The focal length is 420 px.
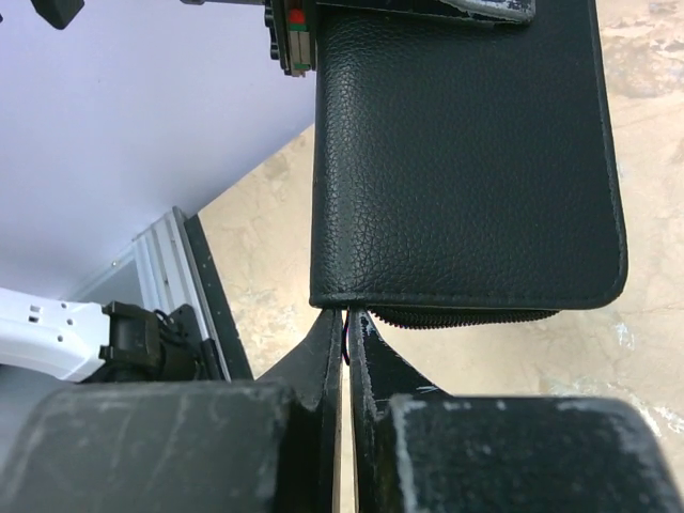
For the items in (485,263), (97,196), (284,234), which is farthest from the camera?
(97,196)

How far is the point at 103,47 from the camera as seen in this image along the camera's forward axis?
1.633 ft

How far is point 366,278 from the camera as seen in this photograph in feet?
0.436

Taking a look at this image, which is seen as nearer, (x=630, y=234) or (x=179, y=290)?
(x=630, y=234)

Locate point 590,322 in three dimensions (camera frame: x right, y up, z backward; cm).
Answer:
(21.7, -5.4, -37.7)

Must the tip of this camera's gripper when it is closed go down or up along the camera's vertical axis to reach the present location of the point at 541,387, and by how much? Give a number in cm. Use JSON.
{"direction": "down", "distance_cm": 9.3}

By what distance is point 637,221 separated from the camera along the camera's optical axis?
1.303ft

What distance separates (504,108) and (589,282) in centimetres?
6.6

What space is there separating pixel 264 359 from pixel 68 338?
0.674ft

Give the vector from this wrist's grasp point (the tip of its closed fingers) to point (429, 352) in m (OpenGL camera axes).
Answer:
(0.081, -0.073, -0.278)

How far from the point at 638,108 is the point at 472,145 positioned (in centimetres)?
42.0

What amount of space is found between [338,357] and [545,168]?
0.101m

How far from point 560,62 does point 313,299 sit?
0.409 feet

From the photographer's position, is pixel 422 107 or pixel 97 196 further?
pixel 97 196

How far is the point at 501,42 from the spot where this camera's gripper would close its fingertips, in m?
0.115

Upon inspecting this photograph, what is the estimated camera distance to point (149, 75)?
54.2 centimetres

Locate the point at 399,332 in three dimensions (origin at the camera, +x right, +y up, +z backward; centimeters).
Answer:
(5.2, -7.5, -45.0)

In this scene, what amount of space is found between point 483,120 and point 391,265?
0.062 metres

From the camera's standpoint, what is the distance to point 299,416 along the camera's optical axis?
1.62 inches

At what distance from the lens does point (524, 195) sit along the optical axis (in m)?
0.142

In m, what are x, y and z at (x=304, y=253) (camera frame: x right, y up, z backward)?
(-0.061, 0.012, -0.551)

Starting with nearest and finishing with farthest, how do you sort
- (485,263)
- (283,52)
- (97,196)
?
(485,263)
(283,52)
(97,196)

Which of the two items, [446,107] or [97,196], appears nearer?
[446,107]

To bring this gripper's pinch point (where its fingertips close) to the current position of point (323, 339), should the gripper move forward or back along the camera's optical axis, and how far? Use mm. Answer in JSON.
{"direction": "back", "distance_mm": 43}

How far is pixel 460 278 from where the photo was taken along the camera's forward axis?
13.4 centimetres

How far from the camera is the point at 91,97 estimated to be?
0.530 m

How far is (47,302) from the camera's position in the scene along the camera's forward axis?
0.377 meters
